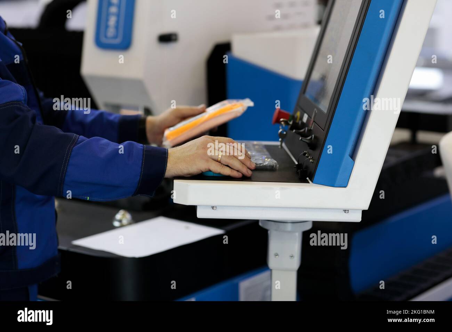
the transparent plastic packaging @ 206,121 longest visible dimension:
0.18 meters
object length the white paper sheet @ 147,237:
0.31 meters
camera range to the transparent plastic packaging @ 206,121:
1.62 meters
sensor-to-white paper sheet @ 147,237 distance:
1.84 meters
